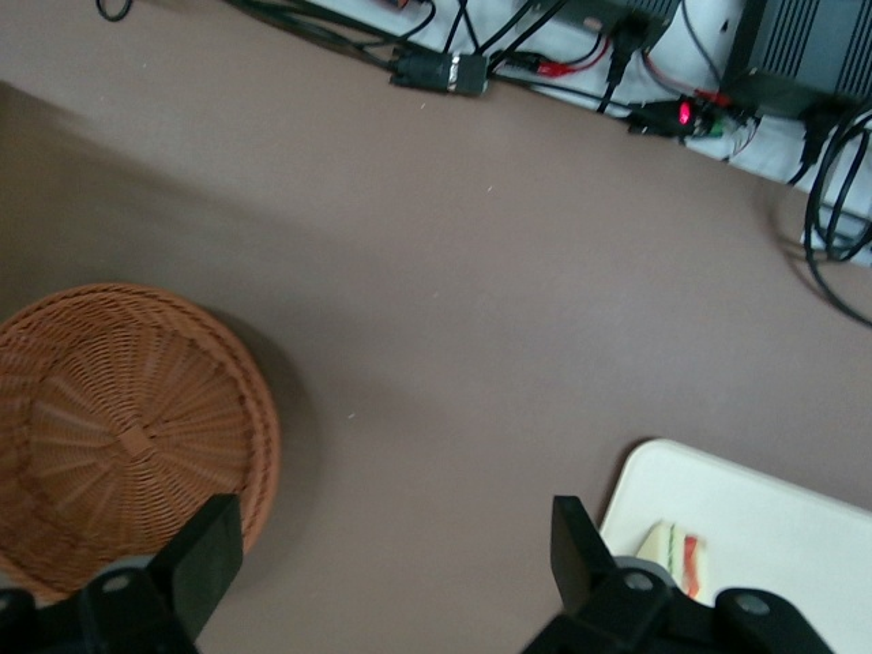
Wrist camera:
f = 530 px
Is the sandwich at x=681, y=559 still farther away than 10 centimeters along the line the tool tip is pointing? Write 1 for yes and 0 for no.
1
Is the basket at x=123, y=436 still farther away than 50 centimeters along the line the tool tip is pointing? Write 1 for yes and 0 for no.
0
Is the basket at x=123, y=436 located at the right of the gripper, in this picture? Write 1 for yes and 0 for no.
0
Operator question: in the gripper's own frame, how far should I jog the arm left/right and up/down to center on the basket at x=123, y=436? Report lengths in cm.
28.4 centimeters left, 9.9 centimeters down.
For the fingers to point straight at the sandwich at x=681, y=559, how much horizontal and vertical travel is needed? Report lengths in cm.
24.1 centimeters right, 21.1 centimeters down.
